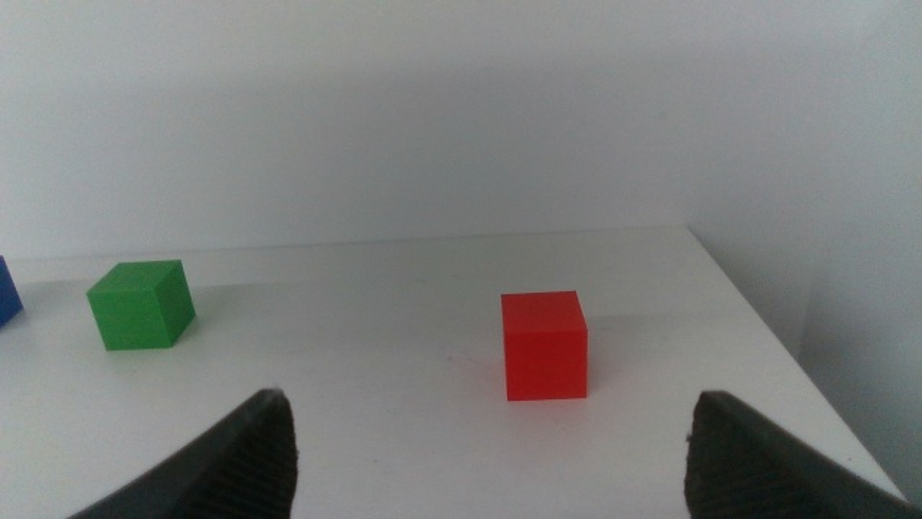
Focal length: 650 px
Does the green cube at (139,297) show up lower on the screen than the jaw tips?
no

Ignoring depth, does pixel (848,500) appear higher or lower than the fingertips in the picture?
lower

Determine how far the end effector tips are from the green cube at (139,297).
431 millimetres

